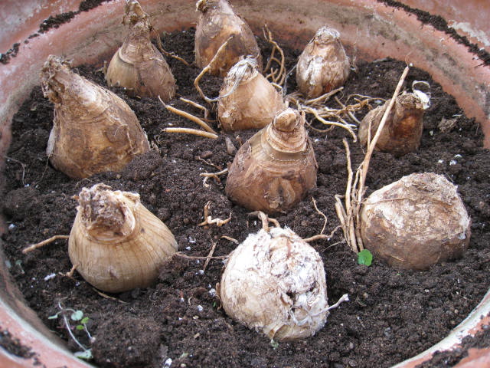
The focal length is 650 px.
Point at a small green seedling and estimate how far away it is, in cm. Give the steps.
Location: (78, 326)
Edge pixels: (60, 303), (90, 358)
Span in pixels = √((90 - 60)² + (358 - 303)²) = 63 px
True span ≈ 4.0 cm
Distance = focal length · true span / span in pixels = 650 · 4.0 / 63 = 41.3 cm
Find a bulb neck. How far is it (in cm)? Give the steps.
Location: (108, 213)
Edge pixels: (79, 195), (134, 231)
Span in pixels = √((134 - 79)² + (231 - 195)²) = 66 px
True span ≈ 4.1 cm
Distance = focal length · true span / span in pixels = 650 · 4.1 / 66 = 40.4 cm
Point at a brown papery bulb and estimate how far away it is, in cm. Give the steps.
Location: (88, 124)
Edge pixels: (45, 63), (120, 169)
Span in pixels = √((120 - 45)² + (169 - 63)²) = 130 px
True span ≈ 9.8 cm
Distance = focal length · true span / span in pixels = 650 · 9.8 / 130 = 49.0 cm
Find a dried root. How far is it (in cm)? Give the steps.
Location: (358, 182)
Edge pixels: (347, 244), (407, 66)
Span in pixels = √((407 - 347)² + (244 - 66)²) = 188 px
True span ≈ 14.3 cm
Distance = focal length · true span / span in pixels = 650 · 14.3 / 188 = 49.4 cm
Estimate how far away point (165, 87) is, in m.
0.590
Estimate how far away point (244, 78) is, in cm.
52.8
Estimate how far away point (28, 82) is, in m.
0.560
